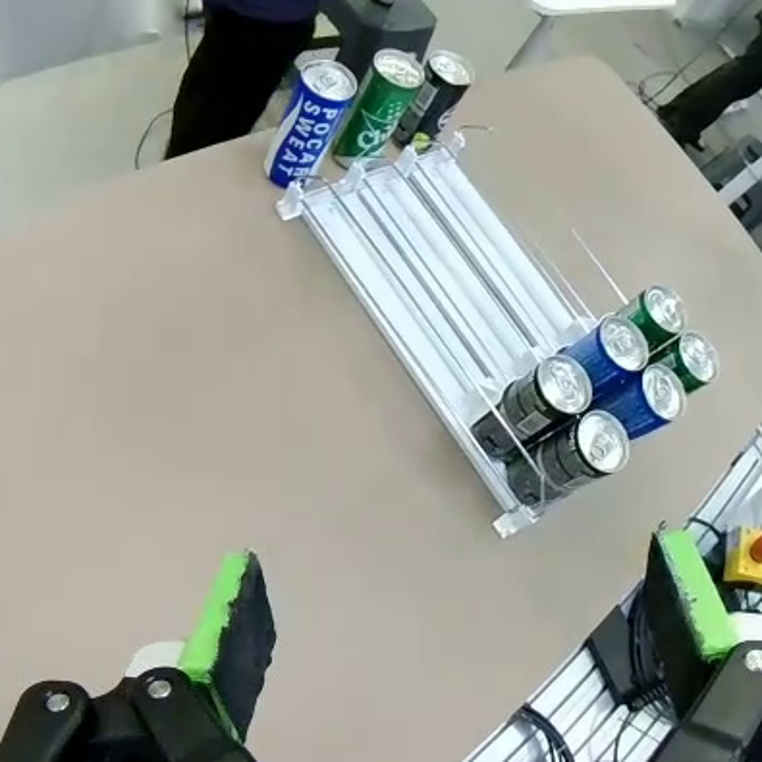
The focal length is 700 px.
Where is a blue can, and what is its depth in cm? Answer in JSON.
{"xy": [325, 89], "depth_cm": 57.7}
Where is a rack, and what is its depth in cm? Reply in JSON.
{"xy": [471, 307], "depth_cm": 69.8}
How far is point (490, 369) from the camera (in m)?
0.67
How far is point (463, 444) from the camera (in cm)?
62.9
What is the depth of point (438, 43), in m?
2.41
